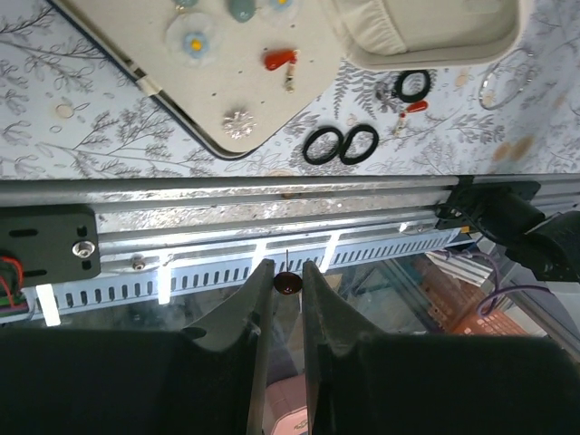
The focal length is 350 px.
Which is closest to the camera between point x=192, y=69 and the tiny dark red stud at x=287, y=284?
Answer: The tiny dark red stud at x=287, y=284
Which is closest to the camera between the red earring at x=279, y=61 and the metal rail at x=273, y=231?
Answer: The red earring
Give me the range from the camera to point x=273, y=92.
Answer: Approx. 23.0 cm
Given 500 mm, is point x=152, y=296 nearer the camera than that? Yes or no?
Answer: Yes
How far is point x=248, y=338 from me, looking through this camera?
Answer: Approx. 7.0 cm
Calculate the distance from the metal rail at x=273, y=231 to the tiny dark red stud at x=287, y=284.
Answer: Approx. 22.7 cm
